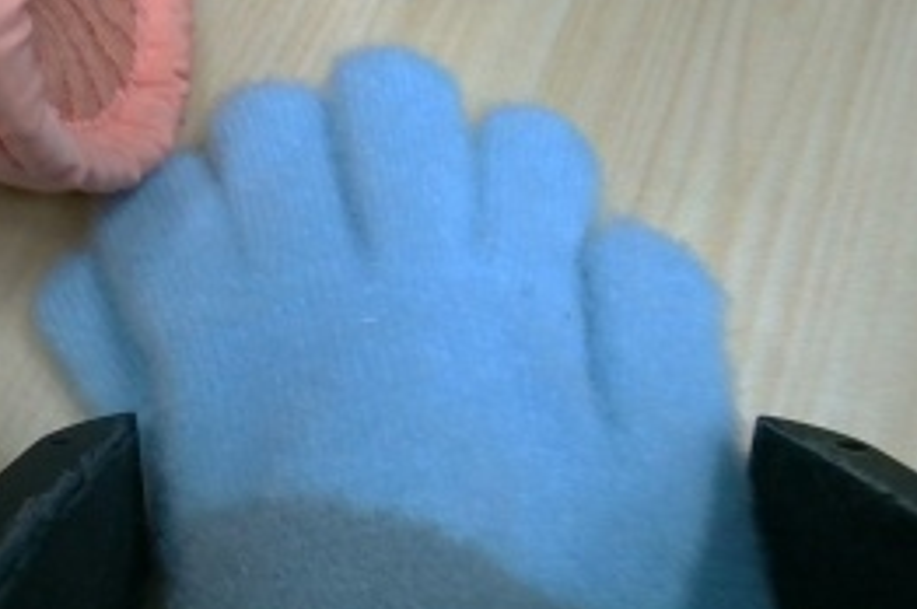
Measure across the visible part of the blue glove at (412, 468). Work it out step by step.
Actual size: about 7.3 cm
Endpoints: (156, 514), (732, 411)
Size in pixels = sqrt((732 - 156)^2 + (514 - 411)^2) = 585 px
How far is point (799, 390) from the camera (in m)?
0.120
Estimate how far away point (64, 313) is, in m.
0.099
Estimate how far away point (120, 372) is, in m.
0.092
